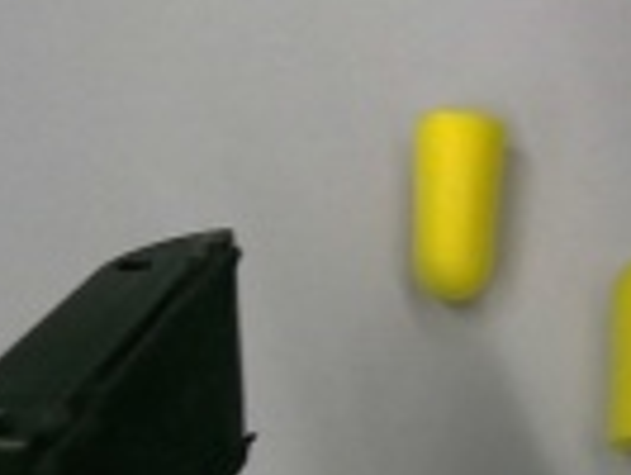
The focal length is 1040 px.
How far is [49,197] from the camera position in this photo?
0.158 metres

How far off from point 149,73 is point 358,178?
0.036 meters

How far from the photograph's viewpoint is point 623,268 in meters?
0.136

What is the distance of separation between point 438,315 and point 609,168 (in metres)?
0.032

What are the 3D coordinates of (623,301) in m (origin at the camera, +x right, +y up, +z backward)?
(0.039, -0.008, -0.128)

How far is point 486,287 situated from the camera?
0.140 metres

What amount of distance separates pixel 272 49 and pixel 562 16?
0.142ft

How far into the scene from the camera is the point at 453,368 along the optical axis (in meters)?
0.138

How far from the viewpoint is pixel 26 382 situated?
7.0 cm

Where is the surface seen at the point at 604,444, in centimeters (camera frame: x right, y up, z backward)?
(3.8, -2.7, -13.1)

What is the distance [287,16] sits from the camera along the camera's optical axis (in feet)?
0.520

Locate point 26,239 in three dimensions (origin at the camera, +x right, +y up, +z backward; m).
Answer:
(-0.040, 0.000, -0.157)

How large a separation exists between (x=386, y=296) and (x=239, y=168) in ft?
0.095

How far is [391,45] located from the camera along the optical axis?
153mm

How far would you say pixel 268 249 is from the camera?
0.487 feet

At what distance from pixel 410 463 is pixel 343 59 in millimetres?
59

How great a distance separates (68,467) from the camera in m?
0.065
